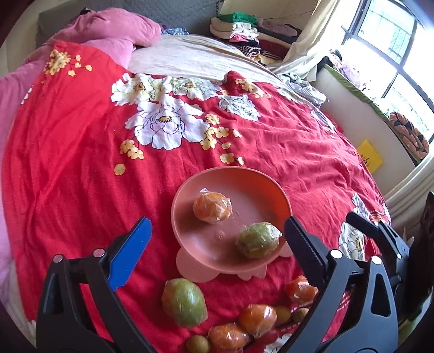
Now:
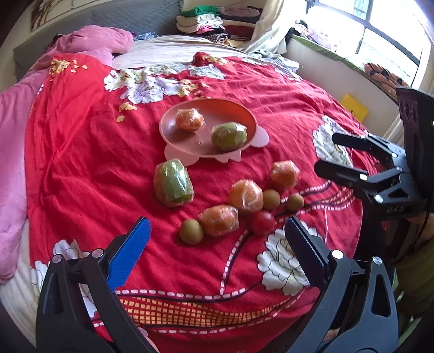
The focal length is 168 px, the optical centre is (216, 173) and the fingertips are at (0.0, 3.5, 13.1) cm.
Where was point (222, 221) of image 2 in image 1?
[232, 348]
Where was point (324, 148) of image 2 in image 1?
[346, 245]
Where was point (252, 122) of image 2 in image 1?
[287, 217]
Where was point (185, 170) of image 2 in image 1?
[202, 297]
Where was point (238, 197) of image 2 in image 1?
[252, 327]
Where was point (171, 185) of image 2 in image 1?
[185, 318]
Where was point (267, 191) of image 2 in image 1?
[280, 306]
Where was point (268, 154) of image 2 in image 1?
[293, 261]
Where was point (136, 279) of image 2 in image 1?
out of view
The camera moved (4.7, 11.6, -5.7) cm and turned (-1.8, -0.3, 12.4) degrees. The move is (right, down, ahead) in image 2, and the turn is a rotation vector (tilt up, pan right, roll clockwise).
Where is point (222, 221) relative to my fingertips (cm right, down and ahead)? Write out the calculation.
In image 1: (232, 348)
Lens distortion: too large to triangulate
Depth by eye ≈ 15.9 cm
Right of the camera = (x - centre x) * depth / focal length = (222 - 216) * 15.9 / 168 = 0.6 cm
Down from the camera = (y - centre y) * depth / focal length = (221 - 173) * 15.9 / 168 = 4.5 cm
From the fingertips = (right, down, depth) - fingertips = (0.6, 4.5, 15.9) - (0.0, 3.5, 13.1) = (0.6, 1.0, 2.8) cm
Would closing now pinch that exact spot? no
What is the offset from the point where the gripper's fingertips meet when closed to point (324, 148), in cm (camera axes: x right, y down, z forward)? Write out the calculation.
In image 1: (346, 245)
Lens distortion: too large to triangulate
Depth by eye ≈ 26.5 cm
Right of the camera ≈ 20.1 cm
Down from the camera ≈ -4.8 cm
From the fingertips = (right, down, depth) - fingertips = (20.1, -4.8, 26.5) - (0.0, 3.5, 13.1) = (20.1, -8.3, 13.4) cm
Would closing now pinch that exact spot? no
